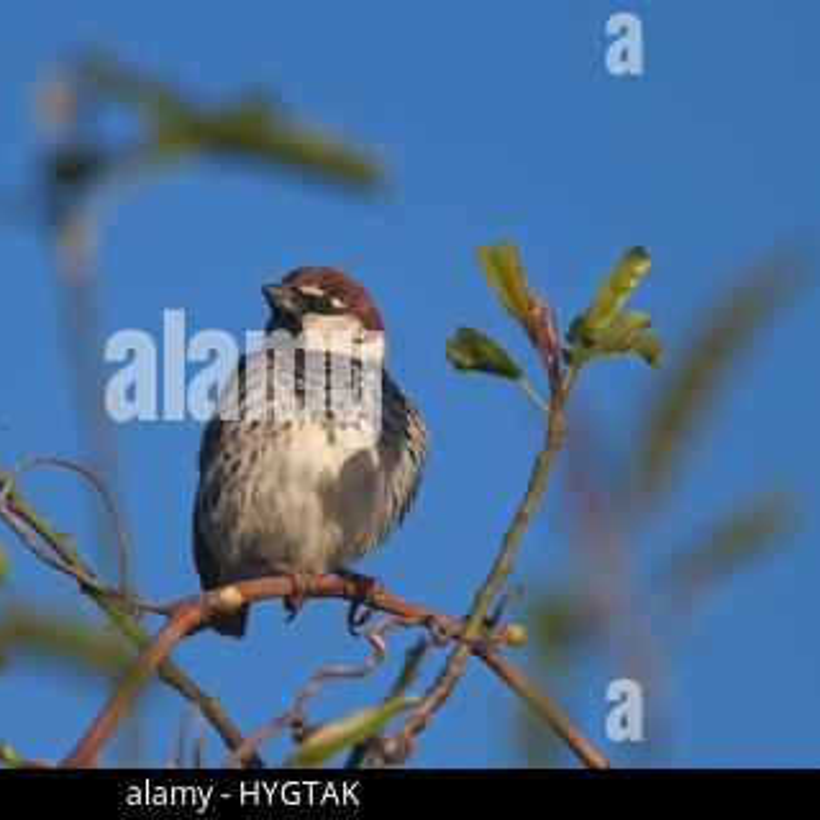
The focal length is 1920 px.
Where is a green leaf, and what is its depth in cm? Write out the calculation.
Location: (226, 126)
Opposite edges: (80, 75), (380, 175)
Size in pixels = √((380 - 80)² + (175 - 75)²) = 316 px
Physical size ≈ 7.0 cm
Distance = focal length · physical size / size in pixels = 1920 · 7.0 / 316 = 42.5 cm
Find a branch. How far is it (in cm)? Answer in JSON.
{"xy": [44, 529], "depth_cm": 62.1}
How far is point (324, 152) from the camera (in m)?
0.424
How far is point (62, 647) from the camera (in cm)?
46.9
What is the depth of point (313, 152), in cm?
42.3
